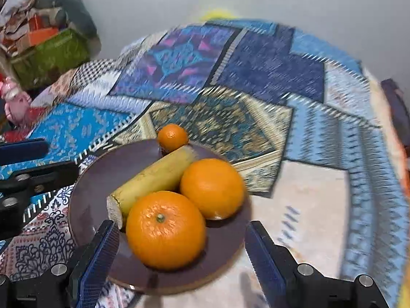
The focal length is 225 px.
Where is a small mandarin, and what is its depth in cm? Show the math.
Position in the image: (172, 136)
Endpoints: (159, 143), (185, 130)
Span in the image = √((185 - 159)² + (143 - 130)²) = 29 px
True span ≈ 3.4 cm
Depth = focal length × true span / span in the image = 225 × 3.4 / 29 = 26.4 cm
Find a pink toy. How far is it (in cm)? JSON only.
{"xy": [14, 99], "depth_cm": 73.3}
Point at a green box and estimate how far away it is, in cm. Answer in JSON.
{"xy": [49, 56], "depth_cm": 111.6}
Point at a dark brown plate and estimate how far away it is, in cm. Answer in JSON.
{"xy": [92, 190], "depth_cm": 24.1}
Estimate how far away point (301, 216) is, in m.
0.207
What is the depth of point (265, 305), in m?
0.160
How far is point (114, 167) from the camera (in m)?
0.266
